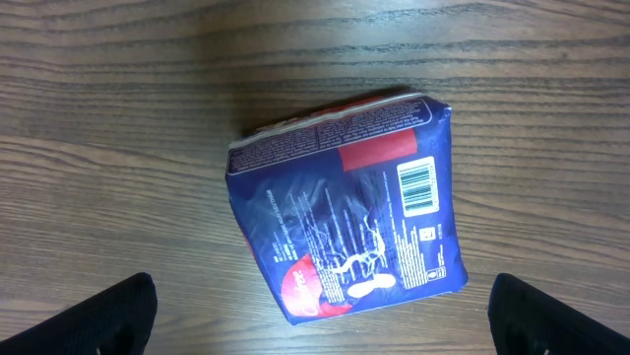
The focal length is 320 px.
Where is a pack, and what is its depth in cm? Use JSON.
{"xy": [338, 177], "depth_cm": 16.0}
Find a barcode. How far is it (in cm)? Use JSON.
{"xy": [416, 172], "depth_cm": 16.0}
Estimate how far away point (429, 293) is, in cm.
20.3
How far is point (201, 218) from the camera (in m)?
0.242
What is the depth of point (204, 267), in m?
0.266
